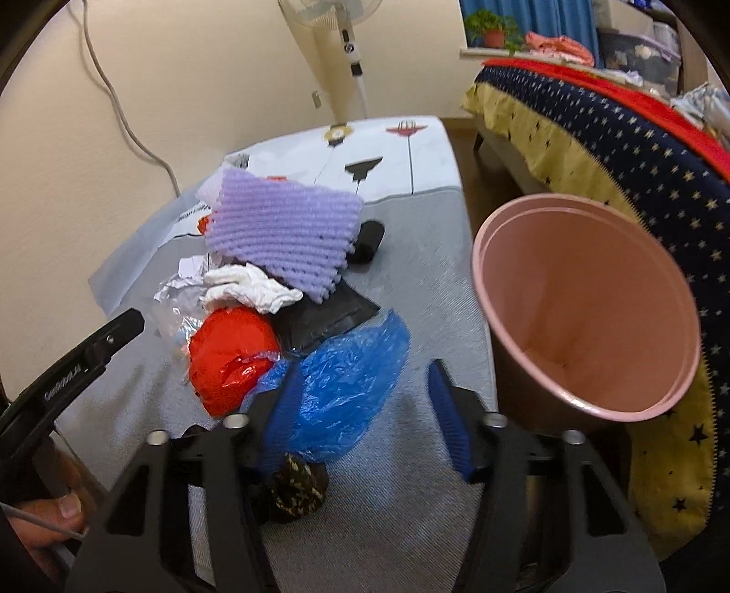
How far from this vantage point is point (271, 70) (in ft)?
2.229

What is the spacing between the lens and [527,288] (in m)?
0.327

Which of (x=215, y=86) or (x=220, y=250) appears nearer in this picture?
(x=220, y=250)

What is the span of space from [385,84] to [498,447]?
1613 mm

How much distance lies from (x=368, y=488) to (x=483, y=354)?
9.8cm

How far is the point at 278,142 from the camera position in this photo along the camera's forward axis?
51.3 cm

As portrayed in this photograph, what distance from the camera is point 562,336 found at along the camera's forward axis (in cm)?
35.6

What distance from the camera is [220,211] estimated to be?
22.2 centimetres

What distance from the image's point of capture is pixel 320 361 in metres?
0.131

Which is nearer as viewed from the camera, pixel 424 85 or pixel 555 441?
pixel 555 441

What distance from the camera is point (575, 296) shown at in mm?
302

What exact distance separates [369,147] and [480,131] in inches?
31.20

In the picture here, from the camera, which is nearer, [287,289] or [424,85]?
[287,289]

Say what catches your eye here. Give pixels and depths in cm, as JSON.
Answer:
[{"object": "smooth pink round bin", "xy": [589, 310], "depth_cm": 29.3}, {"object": "glossy blue plastic bag", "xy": [347, 388], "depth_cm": 12.0}, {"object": "shiny red plastic ball", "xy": [228, 356], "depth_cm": 16.4}, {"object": "flat black pouch", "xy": [320, 315], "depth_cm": 19.7}]

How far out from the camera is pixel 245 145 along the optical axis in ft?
2.042

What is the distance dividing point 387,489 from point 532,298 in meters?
0.330

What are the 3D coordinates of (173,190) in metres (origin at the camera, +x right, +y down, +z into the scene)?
(-0.361, -0.207, 0.411)

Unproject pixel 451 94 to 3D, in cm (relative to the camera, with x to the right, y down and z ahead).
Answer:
(47.0, -111.1, 116.2)
